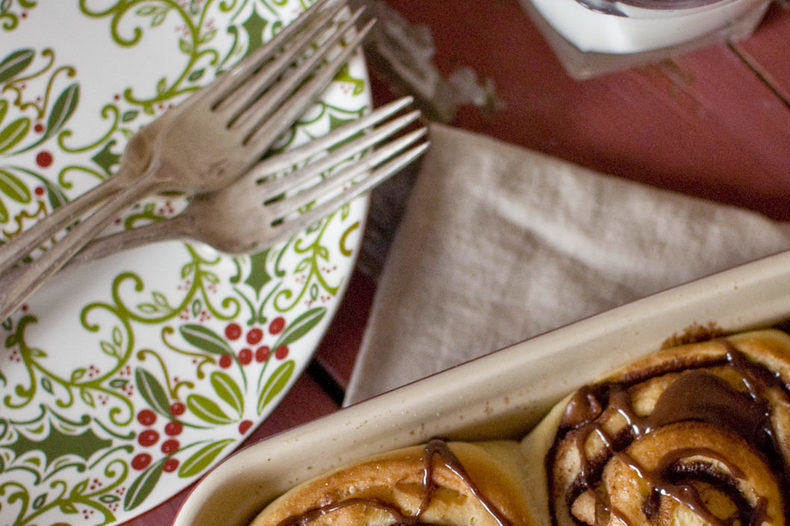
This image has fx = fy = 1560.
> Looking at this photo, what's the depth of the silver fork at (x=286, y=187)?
In this image, the depth of the silver fork at (x=286, y=187) is roughly 37.9 cm.
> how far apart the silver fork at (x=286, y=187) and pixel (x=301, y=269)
A string stretched from the silver fork at (x=286, y=187) to pixel (x=301, y=269) would measure 2.0 cm.
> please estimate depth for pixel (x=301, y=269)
The distance between the lens and pixel (x=301, y=269) is 38.0 cm.
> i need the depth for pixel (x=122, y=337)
In camera coordinates, pixel (x=122, y=337) has a depth of 38.9 cm.
